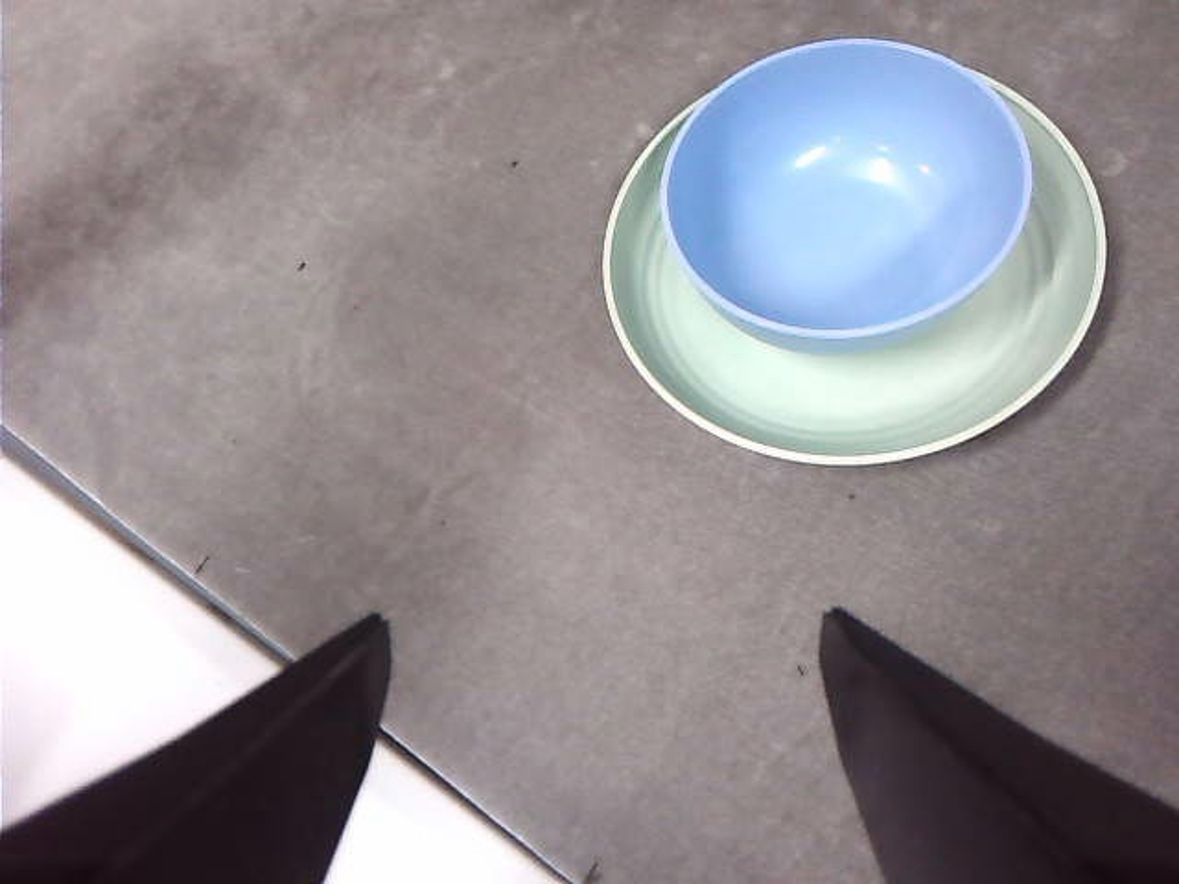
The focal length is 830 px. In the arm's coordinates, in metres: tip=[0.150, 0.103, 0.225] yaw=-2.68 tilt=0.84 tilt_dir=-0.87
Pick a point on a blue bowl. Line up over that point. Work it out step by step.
Blue bowl: pixel (844, 194)
Going straight down, the gripper lands at: (741, 752)
Error right in the image ~ 0.063 m
Error up in the image ~ 0.240 m
Image right, in the arm's axes = (cos(yaw), sin(yaw)) = (cos(-2.68), sin(-2.68)) = (-0.895, -0.445)
Image up, in the arm's axes = (-sin(yaw), cos(yaw)) = (0.445, -0.895)
Move = error right * image right + error up * image up = 0.063 * (-0.895, -0.445) + 0.240 * (0.445, -0.895) = (0.050, -0.243) m
New position = tip + move = (0.150, 0.103) + (0.050, -0.243) = (0.200, -0.140) m
Distance to move = sqrt(0.050**2 + (-0.243)**2) = 0.248 m
Lined up to begin with (within 0.02 m)? 0.248 >= 0.02, so no
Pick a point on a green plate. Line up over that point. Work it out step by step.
Green plate: pixel (914, 396)
Going straight down, the gripper lands at: (741, 752)
Error right in the image ~ 0.079 m
Error up in the image ~ 0.136 m
Image right, in the arm's axes = (cos(yaw), sin(yaw)) = (cos(-2.68), sin(-2.68)) = (-0.895, -0.445)
Image up, in the arm's axes = (-sin(yaw), cos(yaw)) = (0.445, -0.895)
Move = error right * image right + error up * image up = 0.079 * (-0.895, -0.445) + 0.136 * (0.445, -0.895) = (-0.010, -0.157) m
New position = tip + move = (0.150, 0.103) + (-0.010, -0.157) = (0.140, -0.054) m
Distance to move = sqrt((-0.010)**2 + (-0.157)**2) = 0.157 m
Lined up to begin with (within 0.02 m)? 0.157 >= 0.02, so no
